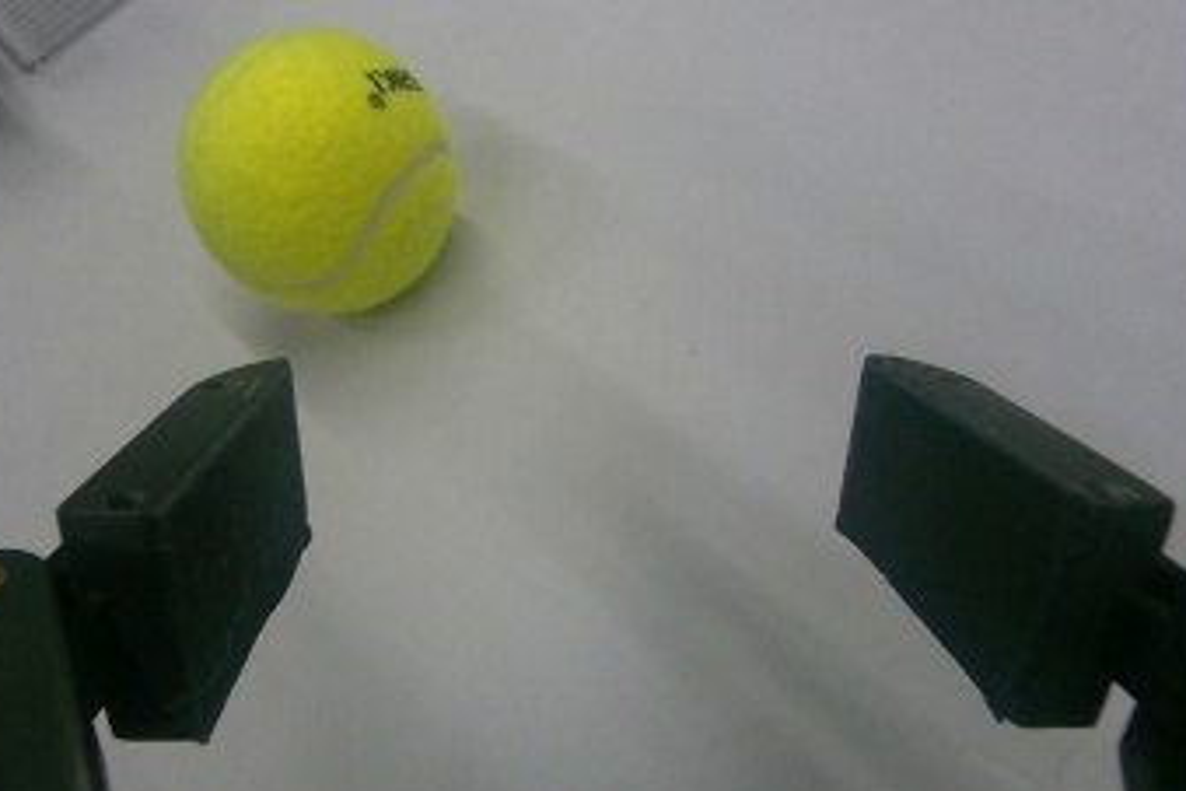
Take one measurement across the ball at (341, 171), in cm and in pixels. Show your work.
Real size ≈ 6.2 cm
Edges: (180, 171), (456, 171)
Apparent size = 456 − 180 = 276 px
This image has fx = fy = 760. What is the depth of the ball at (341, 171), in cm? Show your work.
Distance from the camera = focal length × real size / apparent size = 760 × 6.2 / 276 = 17.1 cm
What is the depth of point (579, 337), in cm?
18.5
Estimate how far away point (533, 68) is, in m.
0.24
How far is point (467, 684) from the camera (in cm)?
14.8
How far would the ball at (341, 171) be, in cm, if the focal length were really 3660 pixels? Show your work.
Distance from the camera = focal length × real size / apparent size = 3660 × 6.2 / 276 = 82.2 cm
